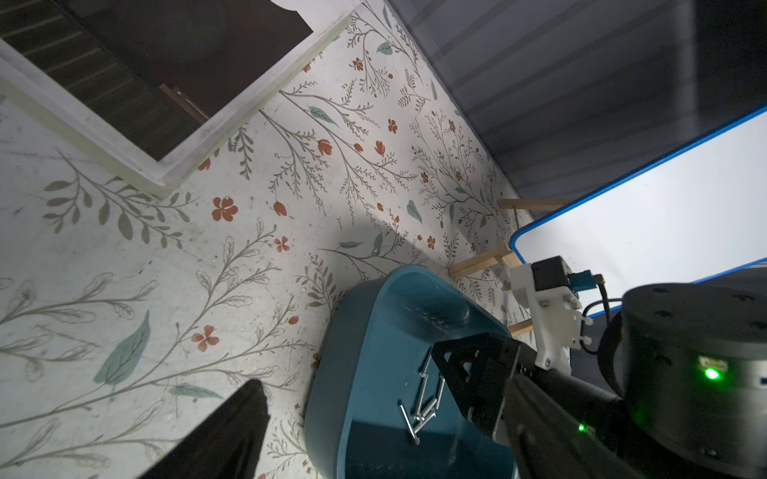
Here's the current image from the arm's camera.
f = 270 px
Which direction, left or right, aligns the end effector with the thin screw near [411, 431]? Use a full sentence.
Relative to the gripper, the thin screw near [411, 431] is on the right.
For the thin screw near [411, 431], give the up-or-down offset from the gripper's boresight in the wrist image. Use a full sentence.
On the wrist cam picture, the thin screw near [411, 431] is away from where the fingers aim, vertically, by 184 mm down.
